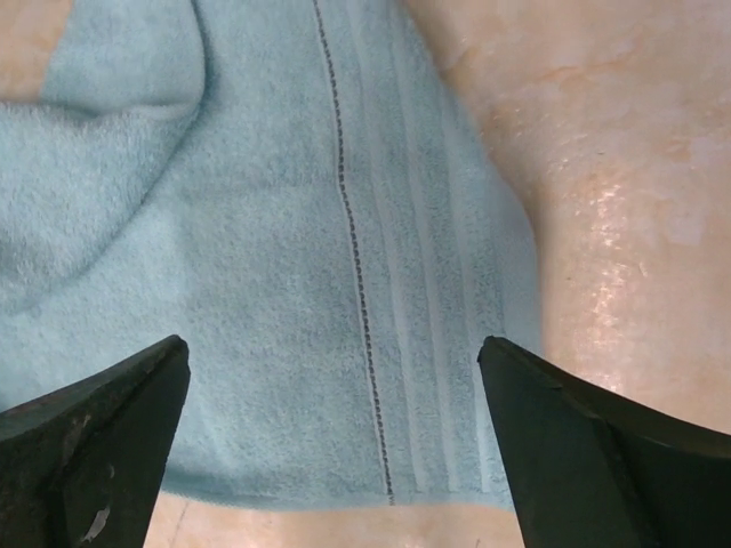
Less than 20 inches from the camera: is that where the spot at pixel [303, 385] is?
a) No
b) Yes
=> b
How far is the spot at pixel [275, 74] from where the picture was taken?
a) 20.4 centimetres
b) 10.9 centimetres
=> a
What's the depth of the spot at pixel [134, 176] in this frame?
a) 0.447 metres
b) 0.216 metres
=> b
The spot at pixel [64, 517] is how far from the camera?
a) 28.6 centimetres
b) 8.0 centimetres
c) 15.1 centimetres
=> b
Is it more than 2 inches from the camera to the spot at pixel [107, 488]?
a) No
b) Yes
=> b
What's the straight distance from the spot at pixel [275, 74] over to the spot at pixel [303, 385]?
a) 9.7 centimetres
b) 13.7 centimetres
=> b
